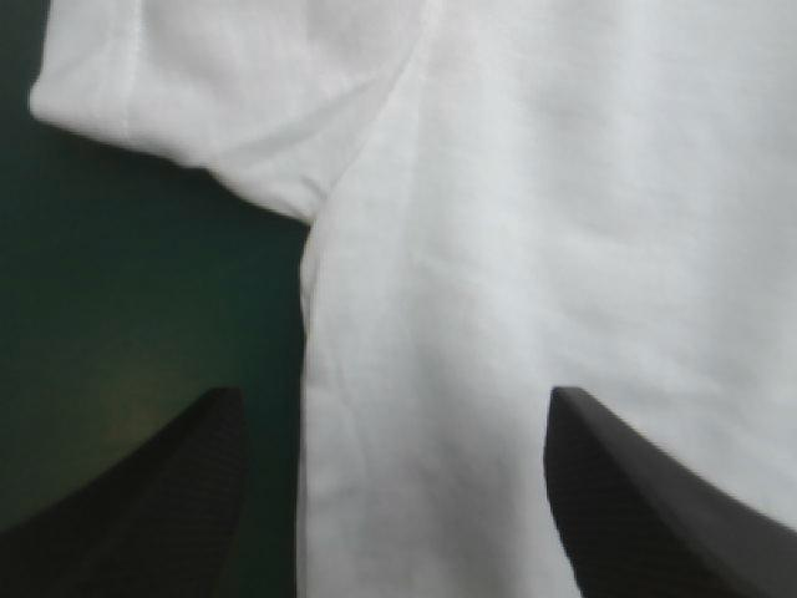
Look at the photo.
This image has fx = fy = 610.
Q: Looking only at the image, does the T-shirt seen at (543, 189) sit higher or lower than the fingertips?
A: higher
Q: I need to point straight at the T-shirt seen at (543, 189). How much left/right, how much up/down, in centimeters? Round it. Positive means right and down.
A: +4, -3
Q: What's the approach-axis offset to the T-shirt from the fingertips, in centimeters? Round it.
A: 5
